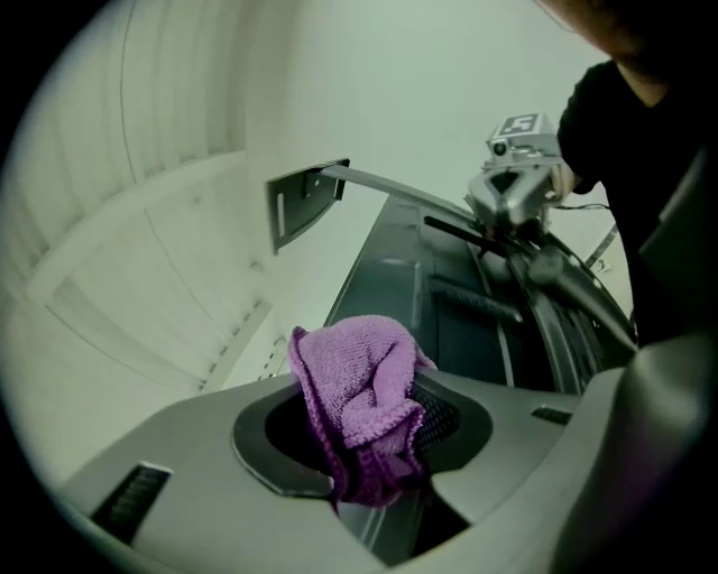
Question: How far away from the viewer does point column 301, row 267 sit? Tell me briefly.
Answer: Close to 5.0 ft.

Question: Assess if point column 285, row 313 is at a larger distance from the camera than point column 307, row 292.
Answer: yes

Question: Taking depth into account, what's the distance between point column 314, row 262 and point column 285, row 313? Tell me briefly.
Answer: approx 3.7 ft

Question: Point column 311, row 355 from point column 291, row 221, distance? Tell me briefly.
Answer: Estimated: 0.8 ft.

